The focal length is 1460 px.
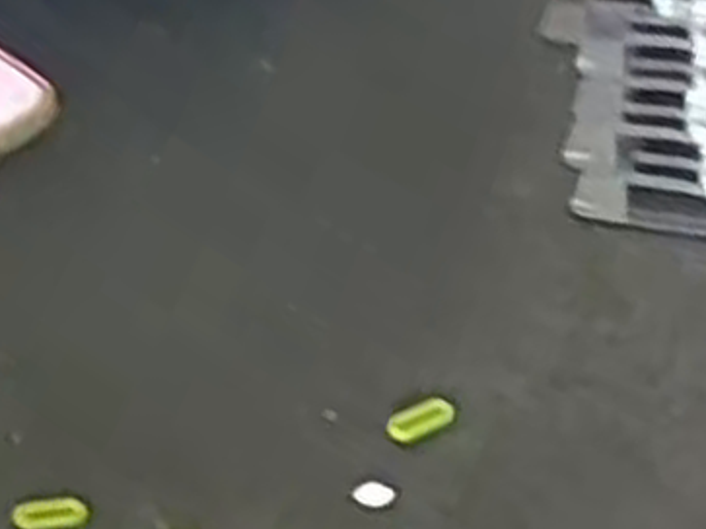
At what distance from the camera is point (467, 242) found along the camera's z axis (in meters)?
0.494

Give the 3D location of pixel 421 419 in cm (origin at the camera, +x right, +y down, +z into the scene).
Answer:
(2.0, 4.6, 43.7)

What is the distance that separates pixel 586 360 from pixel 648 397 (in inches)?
0.92

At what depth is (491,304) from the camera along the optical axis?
1.549 feet

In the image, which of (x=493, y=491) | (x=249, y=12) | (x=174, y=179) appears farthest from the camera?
(x=249, y=12)

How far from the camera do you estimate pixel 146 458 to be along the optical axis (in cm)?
44.8

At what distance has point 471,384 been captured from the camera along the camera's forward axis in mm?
444

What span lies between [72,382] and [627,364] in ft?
0.572

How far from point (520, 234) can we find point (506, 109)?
56 millimetres

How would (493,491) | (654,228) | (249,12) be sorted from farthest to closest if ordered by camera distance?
(249,12) → (654,228) → (493,491)

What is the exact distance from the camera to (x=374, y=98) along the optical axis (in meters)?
0.538

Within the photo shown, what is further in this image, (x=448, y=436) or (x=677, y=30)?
(x=677, y=30)

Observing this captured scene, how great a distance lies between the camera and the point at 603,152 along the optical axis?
1.634 ft

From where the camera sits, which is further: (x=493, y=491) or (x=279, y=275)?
(x=279, y=275)

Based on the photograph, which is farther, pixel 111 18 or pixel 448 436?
pixel 111 18

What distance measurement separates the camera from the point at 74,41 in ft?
1.898

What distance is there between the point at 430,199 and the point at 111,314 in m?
0.114

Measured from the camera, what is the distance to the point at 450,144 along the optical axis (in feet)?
1.695

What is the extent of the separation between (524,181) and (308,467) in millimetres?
132

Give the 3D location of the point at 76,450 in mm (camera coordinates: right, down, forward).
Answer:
(-84, 56, 455)

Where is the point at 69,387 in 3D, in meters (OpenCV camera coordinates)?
(-0.089, 0.039, 0.472)

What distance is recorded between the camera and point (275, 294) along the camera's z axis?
489mm

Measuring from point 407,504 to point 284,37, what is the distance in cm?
22.3
